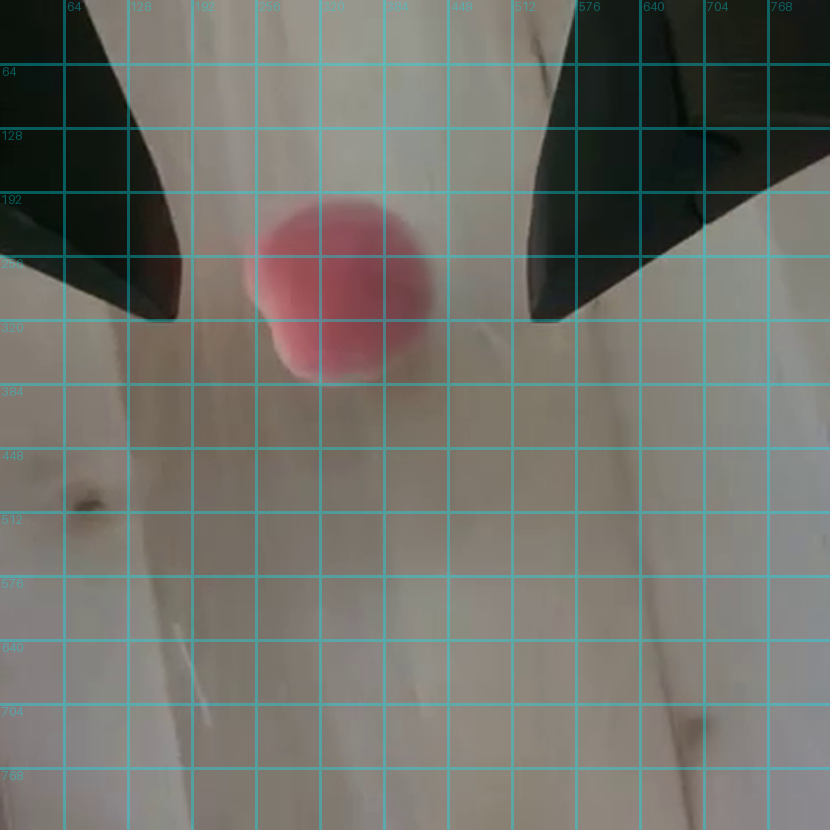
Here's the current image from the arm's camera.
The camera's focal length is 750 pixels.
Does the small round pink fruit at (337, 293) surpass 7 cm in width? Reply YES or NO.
NO

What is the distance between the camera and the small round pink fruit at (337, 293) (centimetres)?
About 13.3 cm

